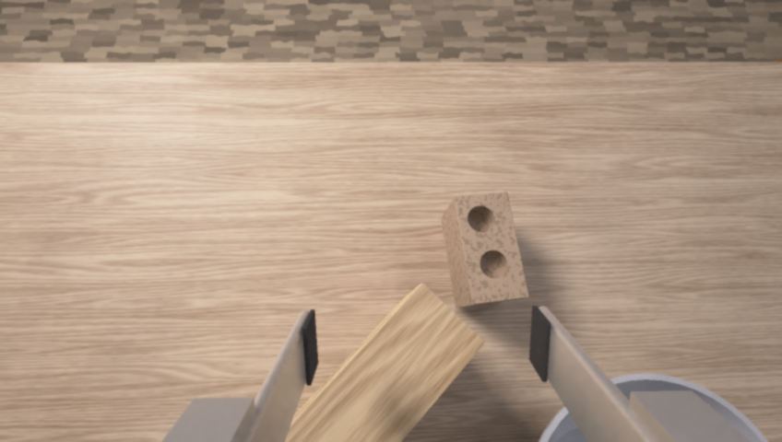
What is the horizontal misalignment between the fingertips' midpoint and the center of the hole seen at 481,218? About 3.7 inches.
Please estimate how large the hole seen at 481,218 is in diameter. About 0.8 inches.
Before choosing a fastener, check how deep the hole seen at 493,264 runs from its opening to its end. About 0.4 inches.
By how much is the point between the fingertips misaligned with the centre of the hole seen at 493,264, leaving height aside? About 3.0 inches.
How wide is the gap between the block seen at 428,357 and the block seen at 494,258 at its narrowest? About 0.9 inches.
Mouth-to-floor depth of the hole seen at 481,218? About 0.5 inches.
